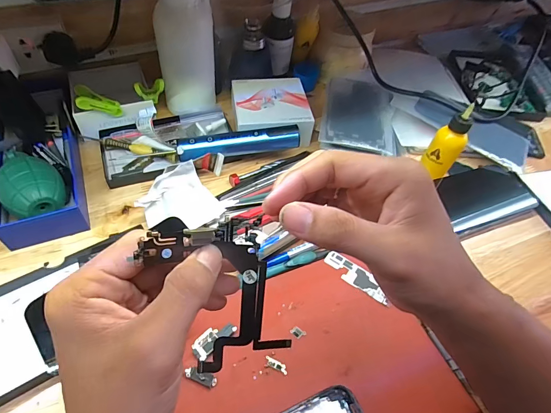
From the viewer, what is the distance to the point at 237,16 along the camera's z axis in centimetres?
49.1

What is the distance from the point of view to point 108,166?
42.5 cm

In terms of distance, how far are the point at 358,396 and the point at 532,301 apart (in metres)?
0.216

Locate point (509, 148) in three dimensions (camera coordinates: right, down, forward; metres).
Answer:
(0.320, -0.079, 0.498)

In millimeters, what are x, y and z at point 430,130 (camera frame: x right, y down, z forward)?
(208, -102, 480)

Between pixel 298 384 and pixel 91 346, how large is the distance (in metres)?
0.203

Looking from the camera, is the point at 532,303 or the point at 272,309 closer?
the point at 272,309

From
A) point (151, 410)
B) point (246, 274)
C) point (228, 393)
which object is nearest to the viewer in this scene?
point (151, 410)

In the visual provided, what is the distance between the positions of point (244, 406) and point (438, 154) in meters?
0.349

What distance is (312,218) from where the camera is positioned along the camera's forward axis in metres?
0.185

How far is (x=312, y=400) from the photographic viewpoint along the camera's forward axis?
283mm

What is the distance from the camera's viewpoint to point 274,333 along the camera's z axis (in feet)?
1.042

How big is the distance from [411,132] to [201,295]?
424 millimetres

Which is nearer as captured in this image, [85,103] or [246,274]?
[246,274]

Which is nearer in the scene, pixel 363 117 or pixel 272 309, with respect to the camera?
pixel 272 309

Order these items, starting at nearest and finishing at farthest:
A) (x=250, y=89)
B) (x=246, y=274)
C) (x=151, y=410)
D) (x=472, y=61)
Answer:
(x=151, y=410) < (x=246, y=274) < (x=250, y=89) < (x=472, y=61)

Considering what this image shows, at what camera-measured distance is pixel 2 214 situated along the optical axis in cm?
34.1

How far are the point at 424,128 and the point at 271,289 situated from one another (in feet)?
1.026

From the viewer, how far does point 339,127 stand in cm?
45.1

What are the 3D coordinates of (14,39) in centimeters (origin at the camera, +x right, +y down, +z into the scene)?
(-30.8, -19.7, 38.5)

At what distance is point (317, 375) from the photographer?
0.304m

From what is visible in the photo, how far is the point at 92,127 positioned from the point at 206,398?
0.357 m

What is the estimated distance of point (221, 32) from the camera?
0.494 m
